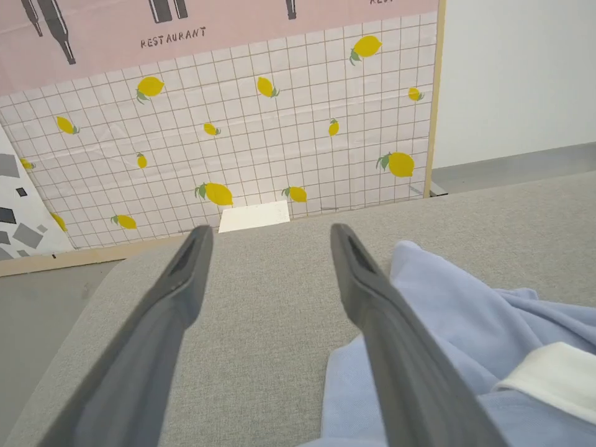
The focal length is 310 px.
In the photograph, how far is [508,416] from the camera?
197mm

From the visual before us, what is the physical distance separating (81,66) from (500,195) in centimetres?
97.2

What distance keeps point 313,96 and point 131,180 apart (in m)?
0.61

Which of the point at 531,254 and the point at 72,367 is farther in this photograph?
the point at 531,254

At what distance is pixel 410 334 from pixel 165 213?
102.5cm

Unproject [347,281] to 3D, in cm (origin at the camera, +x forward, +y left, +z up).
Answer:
(8.9, -1.4, -1.6)

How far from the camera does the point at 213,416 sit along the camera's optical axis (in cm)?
24.6

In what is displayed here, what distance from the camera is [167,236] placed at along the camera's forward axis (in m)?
1.02

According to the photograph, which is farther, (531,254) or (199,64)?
(199,64)

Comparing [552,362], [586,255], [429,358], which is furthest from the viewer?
[586,255]

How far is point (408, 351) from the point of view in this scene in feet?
0.22

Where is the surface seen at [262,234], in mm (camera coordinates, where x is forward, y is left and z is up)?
(468, 56, -17)

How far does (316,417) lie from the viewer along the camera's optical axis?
0.786 ft

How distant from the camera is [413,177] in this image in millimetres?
1025

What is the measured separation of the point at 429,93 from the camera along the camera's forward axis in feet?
2.91

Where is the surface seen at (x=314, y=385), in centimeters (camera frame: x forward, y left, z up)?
(26.0, -1.3, -13.6)

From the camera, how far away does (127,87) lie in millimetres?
752

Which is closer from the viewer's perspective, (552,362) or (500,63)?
(552,362)

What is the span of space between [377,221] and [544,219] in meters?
0.20

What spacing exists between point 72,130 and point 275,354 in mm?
900

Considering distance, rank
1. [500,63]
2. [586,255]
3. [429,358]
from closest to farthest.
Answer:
1. [429,358]
2. [586,255]
3. [500,63]

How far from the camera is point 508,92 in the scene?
43.16 inches

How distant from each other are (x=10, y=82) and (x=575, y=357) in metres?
1.17
